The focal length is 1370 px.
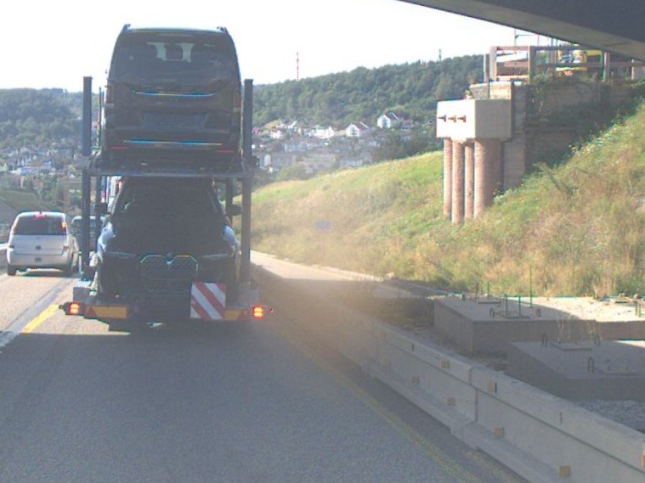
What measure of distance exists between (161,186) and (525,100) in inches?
1148

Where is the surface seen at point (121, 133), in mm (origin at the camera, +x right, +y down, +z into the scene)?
(-2533, -1291, 17121)

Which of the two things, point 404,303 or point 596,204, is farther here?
point 596,204

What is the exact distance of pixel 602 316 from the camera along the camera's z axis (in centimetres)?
2243

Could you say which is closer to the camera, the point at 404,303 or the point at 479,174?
the point at 404,303

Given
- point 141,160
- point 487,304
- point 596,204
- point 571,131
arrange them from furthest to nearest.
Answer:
point 571,131 → point 596,204 → point 487,304 → point 141,160

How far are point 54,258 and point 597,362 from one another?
19.0 m

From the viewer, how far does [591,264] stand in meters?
27.8

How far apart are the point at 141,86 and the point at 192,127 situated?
2.69 ft

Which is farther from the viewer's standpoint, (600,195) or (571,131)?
(571,131)

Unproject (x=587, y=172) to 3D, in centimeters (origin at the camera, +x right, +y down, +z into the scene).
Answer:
(723, -182, 3869)

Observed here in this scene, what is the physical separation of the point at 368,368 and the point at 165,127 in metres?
4.89

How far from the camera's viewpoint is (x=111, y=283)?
1677 cm

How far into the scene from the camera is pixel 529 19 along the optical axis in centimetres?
2057

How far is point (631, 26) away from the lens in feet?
65.4

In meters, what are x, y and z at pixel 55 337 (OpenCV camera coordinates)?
(-3.34, 1.15, 16.97)

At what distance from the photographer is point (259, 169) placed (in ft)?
57.8

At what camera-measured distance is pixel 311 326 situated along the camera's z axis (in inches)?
724

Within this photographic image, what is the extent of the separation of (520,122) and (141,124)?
30.3m

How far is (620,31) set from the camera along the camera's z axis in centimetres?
1997

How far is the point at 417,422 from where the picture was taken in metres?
10.6

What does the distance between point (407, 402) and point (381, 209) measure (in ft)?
190

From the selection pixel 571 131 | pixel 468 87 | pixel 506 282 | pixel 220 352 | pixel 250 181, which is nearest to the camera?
pixel 220 352
